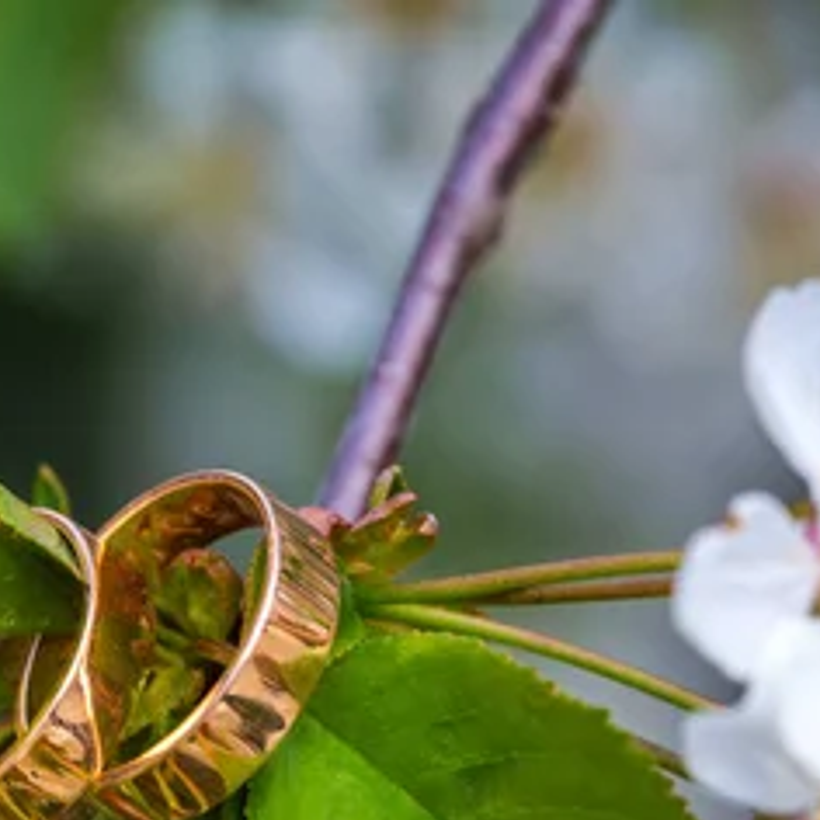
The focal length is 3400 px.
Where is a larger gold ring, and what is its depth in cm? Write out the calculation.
Position in the image: (258, 651)
Opposite edges: (192, 818), (244, 477)
Size in the image = √((244 - 192)² + (818 - 477)²) = 345 px
Physical size ≈ 2.0 cm
Distance from the camera = focal length × physical size / size in the image = 3400 × 2.0 / 345 = 19.7 cm
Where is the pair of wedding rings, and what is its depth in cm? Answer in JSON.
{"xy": [109, 682], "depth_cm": 20.0}
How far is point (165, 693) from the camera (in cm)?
20.5
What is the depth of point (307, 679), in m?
0.198
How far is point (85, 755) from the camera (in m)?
0.195
